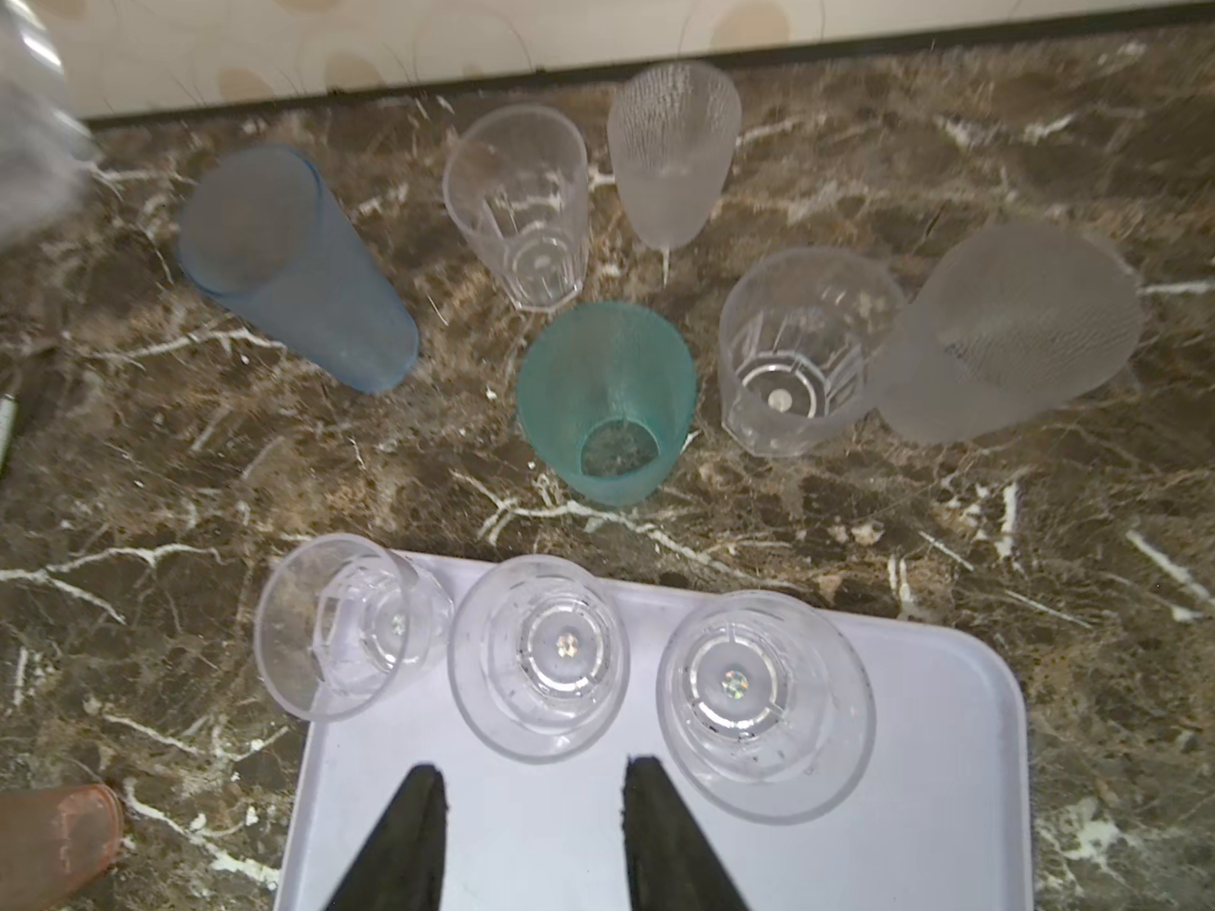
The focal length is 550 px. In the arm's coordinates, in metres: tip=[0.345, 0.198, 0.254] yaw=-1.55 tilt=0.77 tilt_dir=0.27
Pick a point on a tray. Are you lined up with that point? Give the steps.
Tray: at (893, 885)
Spot straight below the gripper: (611, 702)
Error right in the picture ≈ 0.127 m
Error up in the picture ≈ -0.087 m
Picture right, in the arm's axes = (cos(yaw), sin(yaw)) = (cos(-1.55), sin(-1.55)) = (0.021, -1.000)
Picture up, in the arm's axes = (-sin(yaw), cos(yaw)) = (1.000, 0.021)
Move = error right * picture right + error up * picture up = 0.127 * (0.021, -1.000) + (-0.087) * (1.000, 0.021) = (-0.084, -0.129) m
Target = tip + move = (0.345, 0.198) + (-0.084, -0.129) = (0.261, 0.069) m
Distance to move = sqrt((-0.084)^2 + (-0.129)^2) = 0.154 m
Lined up (within 0.02 m)? 0.154 >= 0.02, so no
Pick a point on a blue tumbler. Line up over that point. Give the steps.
Blue tumbler: at (287, 274)
Spot straight below the gripper: (611, 702)
Error right in the picture ≈ -0.142 m
Error up in the picture ≈ 0.183 m
Picture right, in the arm's axes = (cos(yaw), sin(yaw)) = (cos(-1.55), sin(-1.55)) = (0.021, -1.000)
Picture up, in the arm's axes = (-sin(yaw), cos(yaw)) = (1.000, 0.021)
Move = error right * picture right + error up * picture up = -0.142 * (0.021, -1.000) + 0.183 * (1.000, 0.021) = (0.180, 0.146) m
Target = tip + move = (0.345, 0.198) + (0.180, 0.146) = (0.525, 0.344) m
Distance to move = sqrt(0.180^2 + 0.146^2) = 0.232 m
Lined up before moving (within 0.02 m)? 0.232 >= 0.02, so no
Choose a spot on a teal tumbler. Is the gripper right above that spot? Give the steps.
Teal tumbler: at (631, 414)
Spot straight below the gripper: (611, 702)
Error right in the picture ≈ 0.011 m
Error up in the picture ≈ 0.154 m
Picture right, in the arm's axes = (cos(yaw), sin(yaw)) = (cos(-1.55), sin(-1.55)) = (0.021, -1.000)
Picture up, in the arm's axes = (-sin(yaw), cos(yaw)) = (1.000, 0.021)
Move = error right * picture right + error up * picture up = 0.011 * (0.021, -1.000) + 0.154 * (1.000, 0.021) = (0.154, -0.008) m
Target = tip + move = (0.345, 0.198) + (0.154, -0.008) = (0.499, 0.190) m
Distance to move = sqrt(0.154^2 + (-0.008)^2) = 0.154 m
Lined up (within 0.02 m)? 0.154 >= 0.02, so no
